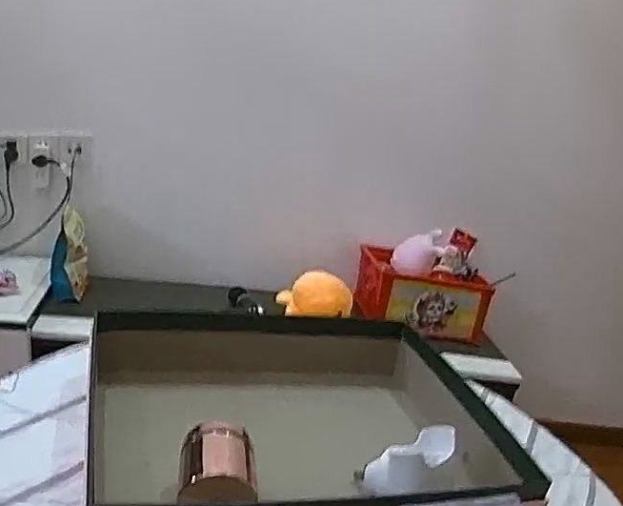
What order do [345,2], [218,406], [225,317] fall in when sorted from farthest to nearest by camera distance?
[345,2]
[225,317]
[218,406]

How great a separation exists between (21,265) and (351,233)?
2.895ft

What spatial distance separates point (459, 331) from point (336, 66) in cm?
73.5

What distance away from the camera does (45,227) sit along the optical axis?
4.719ft

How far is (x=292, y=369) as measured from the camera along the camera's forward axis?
0.51m

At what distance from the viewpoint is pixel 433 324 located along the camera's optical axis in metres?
1.49

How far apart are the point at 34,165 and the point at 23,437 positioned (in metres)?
1.18

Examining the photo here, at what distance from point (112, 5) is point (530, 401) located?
5.658 ft

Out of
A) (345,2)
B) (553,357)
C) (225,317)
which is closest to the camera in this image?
(225,317)

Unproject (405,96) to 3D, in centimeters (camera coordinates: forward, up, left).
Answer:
(154.7, 42.4, -27.0)

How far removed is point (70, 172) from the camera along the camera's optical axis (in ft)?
4.58

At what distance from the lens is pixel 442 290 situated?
1.47 meters

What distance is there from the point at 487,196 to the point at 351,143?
16.85 inches

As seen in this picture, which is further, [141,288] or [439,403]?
[141,288]

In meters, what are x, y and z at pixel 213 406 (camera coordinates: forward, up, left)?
(0.435, -0.117, 0.074)

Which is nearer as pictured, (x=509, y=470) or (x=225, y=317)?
(x=509, y=470)

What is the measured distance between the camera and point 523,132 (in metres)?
1.63

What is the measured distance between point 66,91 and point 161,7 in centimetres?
32.9

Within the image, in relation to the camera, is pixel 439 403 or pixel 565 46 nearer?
pixel 439 403

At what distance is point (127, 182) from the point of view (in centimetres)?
146.9

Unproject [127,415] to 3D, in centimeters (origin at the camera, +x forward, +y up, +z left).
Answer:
(40.0, -11.8, 13.3)

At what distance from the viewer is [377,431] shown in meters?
0.45

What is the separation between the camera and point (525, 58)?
61.97 inches
